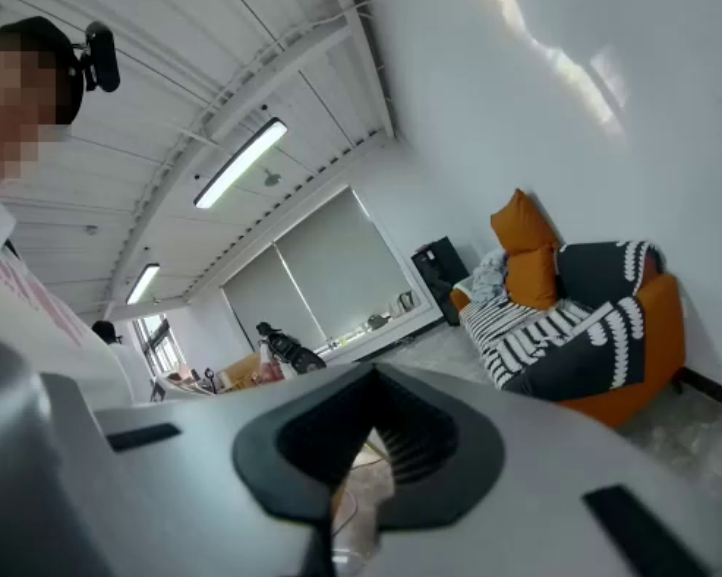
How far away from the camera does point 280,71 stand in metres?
1.097

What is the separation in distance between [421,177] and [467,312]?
1.982 metres

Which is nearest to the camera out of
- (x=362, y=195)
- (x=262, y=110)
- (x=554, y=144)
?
(x=554, y=144)

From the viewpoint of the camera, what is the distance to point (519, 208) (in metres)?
0.952

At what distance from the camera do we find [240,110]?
4.088 feet

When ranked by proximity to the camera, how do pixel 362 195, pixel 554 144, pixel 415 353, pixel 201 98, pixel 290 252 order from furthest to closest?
pixel 290 252 > pixel 362 195 > pixel 415 353 > pixel 201 98 > pixel 554 144

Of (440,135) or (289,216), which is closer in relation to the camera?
(440,135)

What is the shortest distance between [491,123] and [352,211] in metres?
2.498

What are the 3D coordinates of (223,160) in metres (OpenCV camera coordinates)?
(-1.443, -1.266, 1.814)

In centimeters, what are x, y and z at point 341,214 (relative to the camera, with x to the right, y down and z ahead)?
(-30.1, -112.9, 322.1)

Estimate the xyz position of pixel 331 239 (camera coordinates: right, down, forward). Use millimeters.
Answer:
(-463, -759, 3338)

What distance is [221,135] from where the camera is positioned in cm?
136.0

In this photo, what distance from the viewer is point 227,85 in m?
1.115

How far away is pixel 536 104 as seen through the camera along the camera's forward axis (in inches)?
19.37

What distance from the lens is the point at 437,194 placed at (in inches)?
104.38

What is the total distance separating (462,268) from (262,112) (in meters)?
2.725

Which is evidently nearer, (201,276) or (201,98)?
(201,98)

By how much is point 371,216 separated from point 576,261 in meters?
2.589

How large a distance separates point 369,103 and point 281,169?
1.404 metres

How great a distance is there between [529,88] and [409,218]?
94.83 inches

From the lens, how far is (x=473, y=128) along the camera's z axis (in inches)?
39.40

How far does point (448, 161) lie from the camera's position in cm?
173.2

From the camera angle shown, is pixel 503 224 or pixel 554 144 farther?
pixel 503 224
